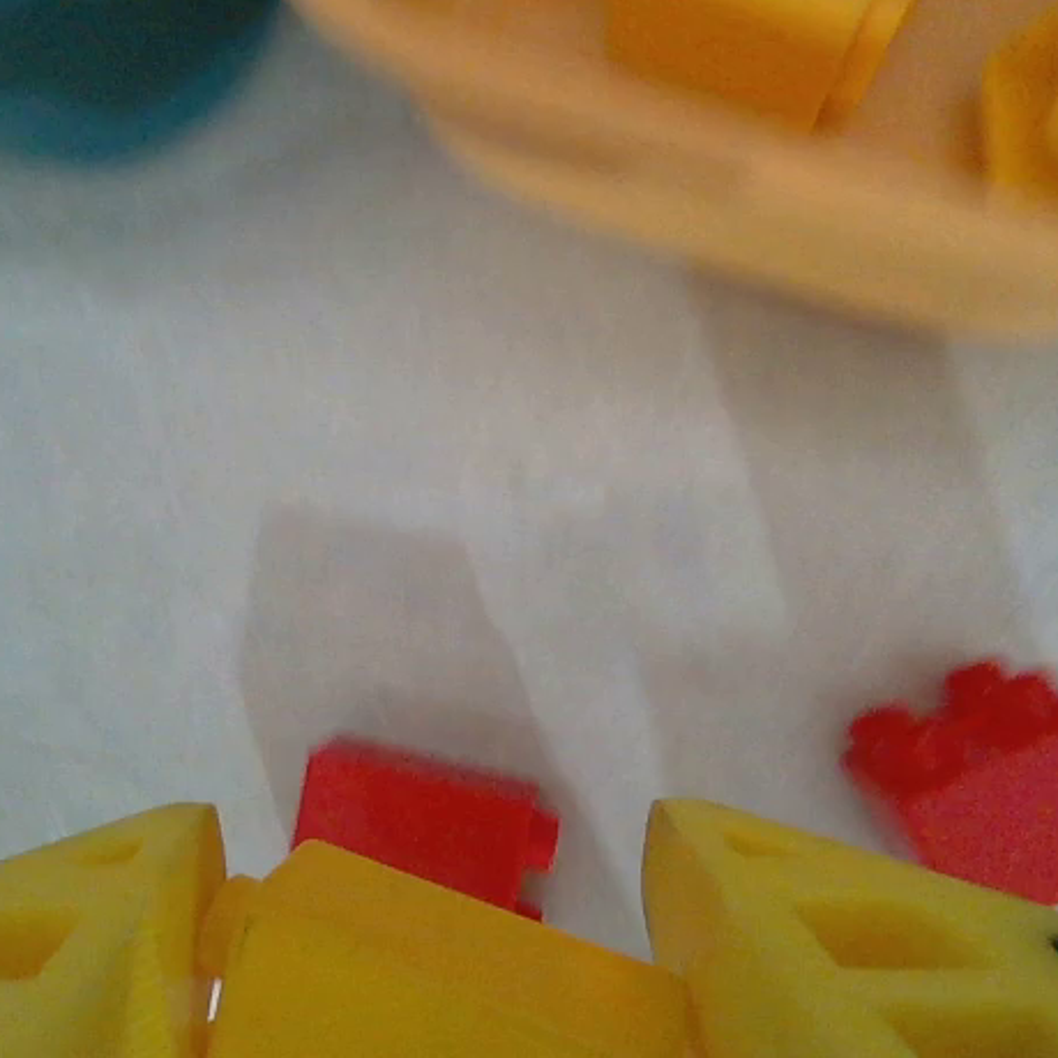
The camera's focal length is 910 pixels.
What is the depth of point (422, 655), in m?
0.164
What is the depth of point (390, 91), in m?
0.172
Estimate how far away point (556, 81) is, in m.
0.098
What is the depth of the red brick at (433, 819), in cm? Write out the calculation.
True size ≈ 4.3 cm
Opposite edges: (304, 779), (555, 857)
Size in the image = √((555 − 304)² + (857 − 779)²) = 263 px
Distance from the camera = focal length × true size ÷ size in the image = 910 × 4.3 ÷ 263 = 14.9 cm
